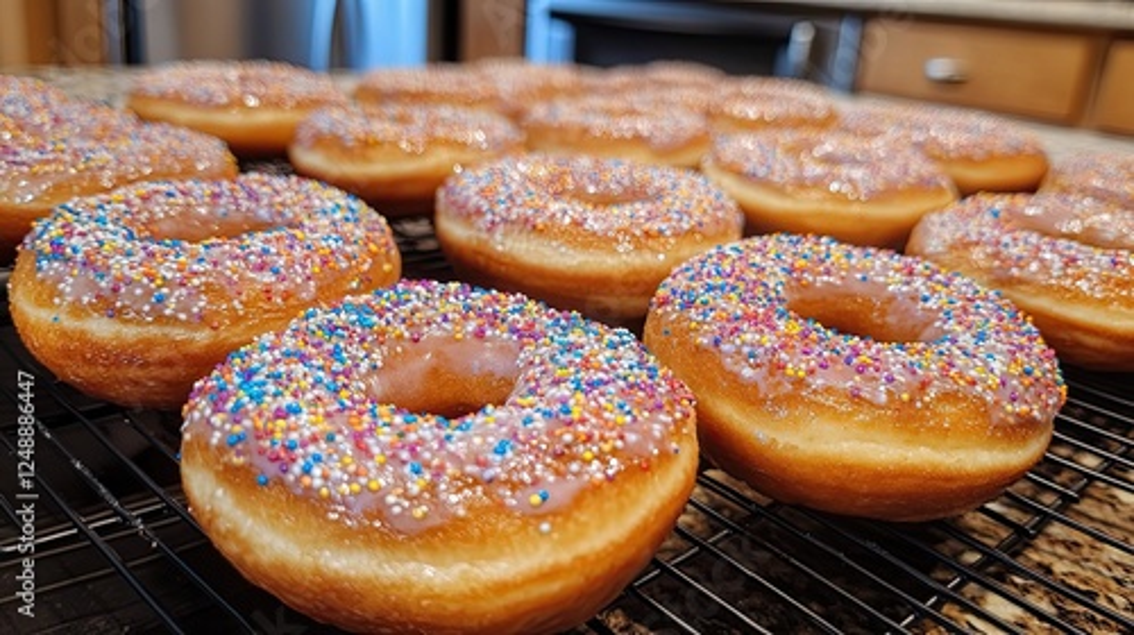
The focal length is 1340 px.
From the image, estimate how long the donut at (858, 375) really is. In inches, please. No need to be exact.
approx. 3 inches

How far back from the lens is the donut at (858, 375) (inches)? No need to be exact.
approx. 11 inches

